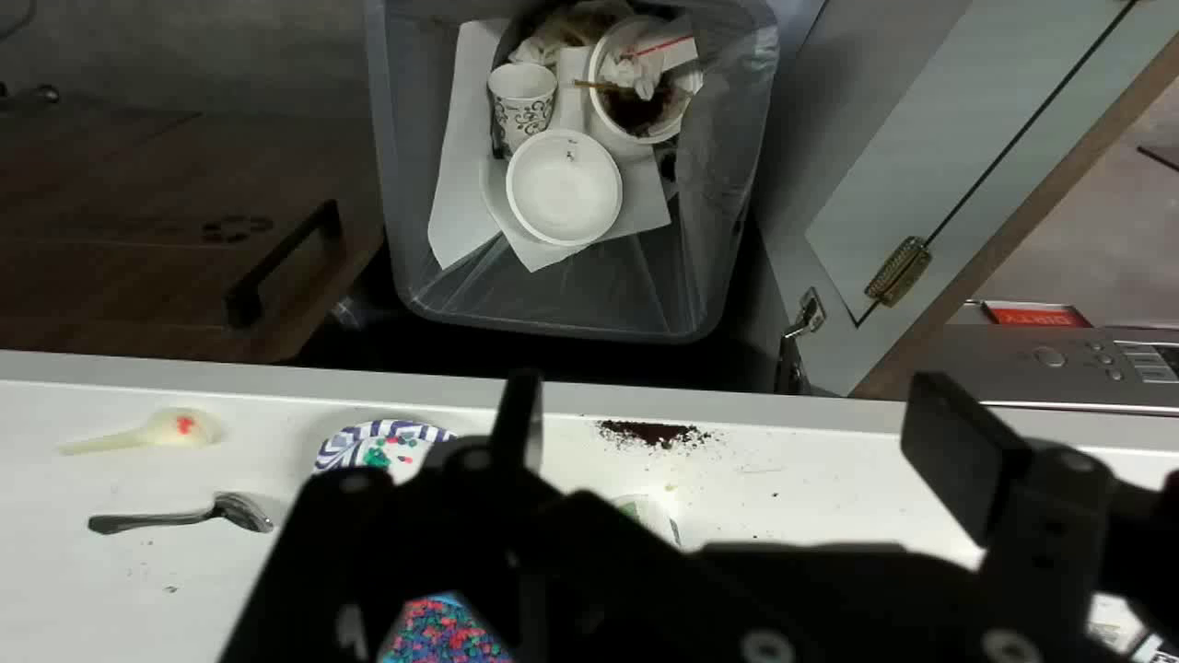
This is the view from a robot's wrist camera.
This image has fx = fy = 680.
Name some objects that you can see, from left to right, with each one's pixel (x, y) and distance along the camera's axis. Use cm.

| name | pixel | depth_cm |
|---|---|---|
| white plastic spoon | [169, 426] | 51.1 |
| metal spoon | [239, 509] | 55.9 |
| bowl of colorful beads | [400, 447] | 50.2 |
| white paper napkin | [460, 223] | 85.2 |
| white bowl | [564, 187] | 90.6 |
| white paper napkin | [571, 109] | 87.9 |
| coffee grounds pile | [636, 115] | 88.4 |
| white paper napkin | [644, 208] | 90.5 |
| coffee grounds pile | [655, 435] | 48.7 |
| gray trash bin | [670, 284] | 84.3 |
| white bowl | [689, 77] | 84.9 |

